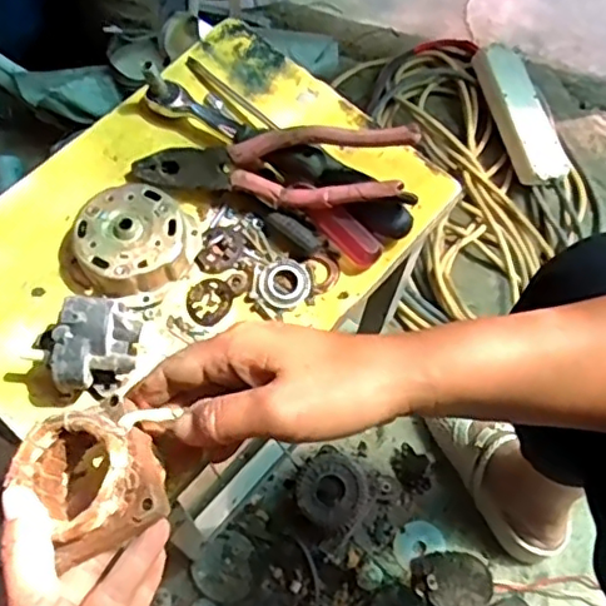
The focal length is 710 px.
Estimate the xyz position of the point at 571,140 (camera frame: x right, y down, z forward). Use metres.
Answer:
(0.400, -0.241, 1.060)

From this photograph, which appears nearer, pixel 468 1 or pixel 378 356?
pixel 378 356

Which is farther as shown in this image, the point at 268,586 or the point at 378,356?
the point at 268,586

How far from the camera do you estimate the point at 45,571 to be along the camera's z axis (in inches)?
12.29

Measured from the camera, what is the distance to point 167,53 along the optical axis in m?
0.94

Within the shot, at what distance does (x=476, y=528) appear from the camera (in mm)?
831

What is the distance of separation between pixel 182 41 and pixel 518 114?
0.48 metres

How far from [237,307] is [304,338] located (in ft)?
0.44

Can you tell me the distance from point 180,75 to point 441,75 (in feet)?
2.05

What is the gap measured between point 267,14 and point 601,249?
2.831 feet

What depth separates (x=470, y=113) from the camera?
1.07 metres

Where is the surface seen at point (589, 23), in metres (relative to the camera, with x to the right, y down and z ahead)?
(0.480, -0.469, 1.199)

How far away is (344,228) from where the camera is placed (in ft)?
1.56

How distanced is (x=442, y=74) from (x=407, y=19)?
0.19 m

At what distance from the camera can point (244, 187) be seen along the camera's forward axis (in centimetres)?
47.8

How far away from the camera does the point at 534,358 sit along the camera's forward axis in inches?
13.35

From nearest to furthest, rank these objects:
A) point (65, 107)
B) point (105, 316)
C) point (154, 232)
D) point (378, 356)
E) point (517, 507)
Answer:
point (378, 356), point (105, 316), point (154, 232), point (517, 507), point (65, 107)

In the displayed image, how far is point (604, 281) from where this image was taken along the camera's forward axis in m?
0.45

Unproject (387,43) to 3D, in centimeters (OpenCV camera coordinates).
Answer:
(14.1, -43.5, 119.4)

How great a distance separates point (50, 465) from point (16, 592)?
0.243 ft

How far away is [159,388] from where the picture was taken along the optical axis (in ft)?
1.20

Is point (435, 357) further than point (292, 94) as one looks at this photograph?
No

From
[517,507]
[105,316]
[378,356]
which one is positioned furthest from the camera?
[517,507]
